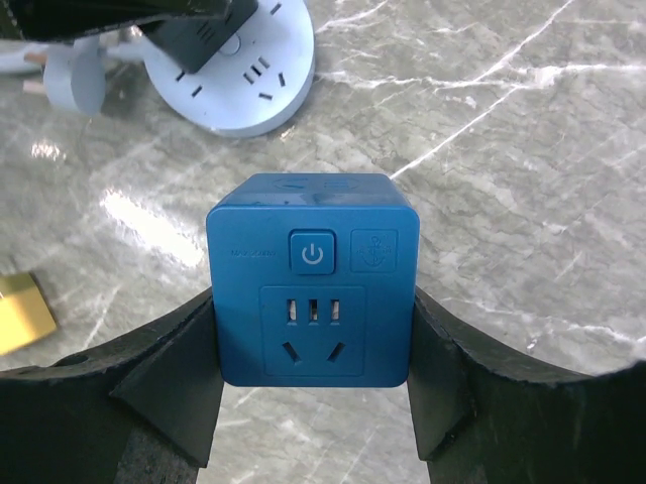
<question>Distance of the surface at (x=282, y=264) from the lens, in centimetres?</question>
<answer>11.2</answer>
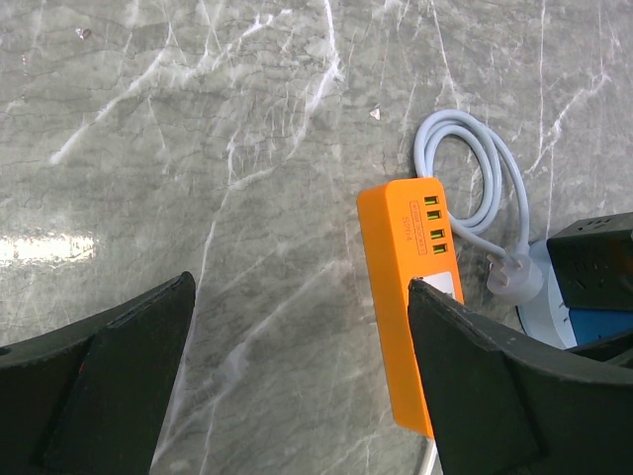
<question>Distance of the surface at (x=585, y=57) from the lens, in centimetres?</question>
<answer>43.1</answer>
